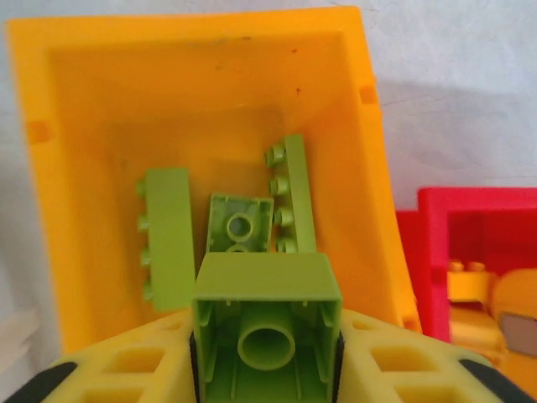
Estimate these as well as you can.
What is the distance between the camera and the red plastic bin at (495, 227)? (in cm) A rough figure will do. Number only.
21
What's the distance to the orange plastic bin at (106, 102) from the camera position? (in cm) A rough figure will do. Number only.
13
